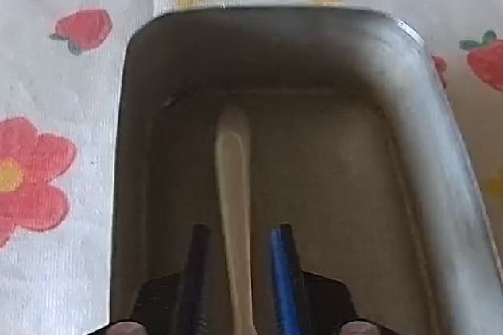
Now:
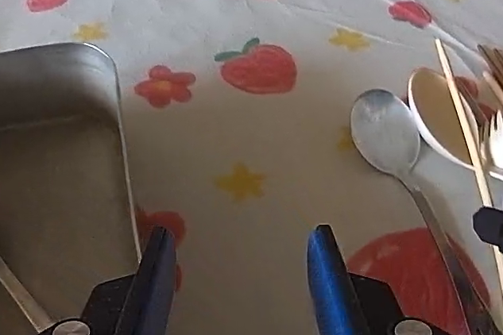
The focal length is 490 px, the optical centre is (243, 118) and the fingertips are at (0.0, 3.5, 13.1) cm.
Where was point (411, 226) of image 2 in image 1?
out of view
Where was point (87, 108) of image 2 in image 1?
[347, 82]
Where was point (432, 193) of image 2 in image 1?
out of view
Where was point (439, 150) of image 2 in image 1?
out of view
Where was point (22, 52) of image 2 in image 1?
[303, 10]
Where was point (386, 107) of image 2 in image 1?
out of view
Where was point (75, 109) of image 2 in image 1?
[331, 82]
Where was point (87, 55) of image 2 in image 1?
[376, 26]
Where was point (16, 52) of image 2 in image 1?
[295, 8]
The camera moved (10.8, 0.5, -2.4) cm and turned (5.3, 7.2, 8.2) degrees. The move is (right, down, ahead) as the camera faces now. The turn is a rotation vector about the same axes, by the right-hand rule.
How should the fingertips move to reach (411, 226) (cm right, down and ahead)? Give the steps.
In image 1: out of view, so can't triangulate
Estimated depth ~ 23.8 cm
Right of the camera ~ 8.7 cm
Down from the camera ~ 5.6 cm
From the fingertips = (right, down, depth) - fingertips = (8.7, 5.6, 23.8) - (0.0, 3.5, 13.1) = (8.7, 2.1, 10.7) cm
Between the fingers? no
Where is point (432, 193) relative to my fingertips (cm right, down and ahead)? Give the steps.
In image 1: out of view, so can't triangulate
Estimated depth ~ 25.3 cm
Right of the camera ~ 10.4 cm
Down from the camera ~ 4.1 cm
From the fingertips = (right, down, depth) - fingertips = (10.4, 4.1, 25.3) - (0.0, 3.5, 13.1) = (10.4, 0.6, 12.2) cm
Between the fingers? no
